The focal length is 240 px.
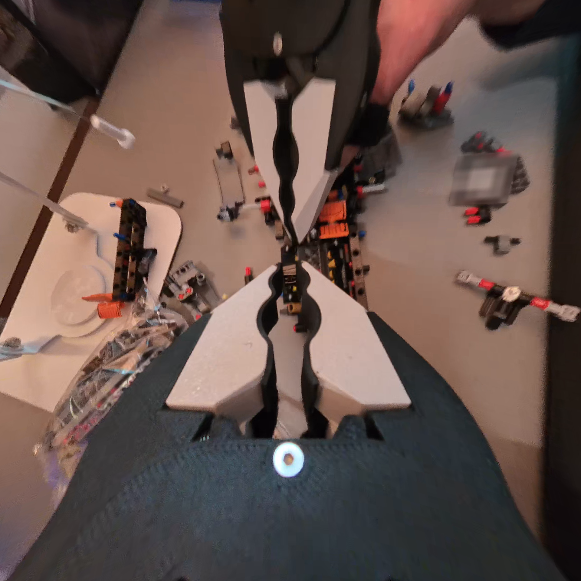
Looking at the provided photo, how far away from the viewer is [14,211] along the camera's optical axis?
30.4 centimetres

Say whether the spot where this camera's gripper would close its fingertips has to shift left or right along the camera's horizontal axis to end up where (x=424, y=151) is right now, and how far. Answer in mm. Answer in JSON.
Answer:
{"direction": "right", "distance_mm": 127}

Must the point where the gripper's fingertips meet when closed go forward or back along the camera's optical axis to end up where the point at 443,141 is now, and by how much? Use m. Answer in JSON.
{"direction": "forward", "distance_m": 0.078}

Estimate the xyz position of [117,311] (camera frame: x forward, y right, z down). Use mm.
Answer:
(230, -163, 20)

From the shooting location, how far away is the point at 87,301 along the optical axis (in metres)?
0.245

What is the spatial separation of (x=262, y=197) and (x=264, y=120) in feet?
0.285

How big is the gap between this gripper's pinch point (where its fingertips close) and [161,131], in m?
0.272

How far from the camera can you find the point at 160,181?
0.276 m

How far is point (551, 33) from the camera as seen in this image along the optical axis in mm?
175

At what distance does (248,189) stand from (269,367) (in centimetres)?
22.5

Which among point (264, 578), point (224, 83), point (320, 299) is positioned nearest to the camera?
point (264, 578)

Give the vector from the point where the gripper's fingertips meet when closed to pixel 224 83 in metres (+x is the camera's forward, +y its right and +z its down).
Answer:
(0.138, -0.078, -0.231)

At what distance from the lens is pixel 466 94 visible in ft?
0.772

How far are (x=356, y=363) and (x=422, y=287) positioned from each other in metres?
0.162

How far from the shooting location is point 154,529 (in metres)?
0.041

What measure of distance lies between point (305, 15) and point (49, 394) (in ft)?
1.167

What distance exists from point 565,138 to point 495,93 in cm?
7.4

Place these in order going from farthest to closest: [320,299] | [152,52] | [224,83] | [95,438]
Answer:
[152,52], [224,83], [320,299], [95,438]

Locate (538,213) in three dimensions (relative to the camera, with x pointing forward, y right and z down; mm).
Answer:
(203, 206, -64)

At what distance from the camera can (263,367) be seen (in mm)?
73

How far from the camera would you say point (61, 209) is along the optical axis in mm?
221

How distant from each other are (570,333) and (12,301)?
0.521 meters

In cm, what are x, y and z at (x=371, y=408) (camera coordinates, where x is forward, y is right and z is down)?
(6.3, 2.1, 3.0)

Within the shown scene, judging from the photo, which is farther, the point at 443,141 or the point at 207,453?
the point at 443,141

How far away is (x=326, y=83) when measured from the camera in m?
0.118

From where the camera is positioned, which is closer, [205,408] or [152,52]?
[205,408]

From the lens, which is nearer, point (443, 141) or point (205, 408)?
point (205, 408)
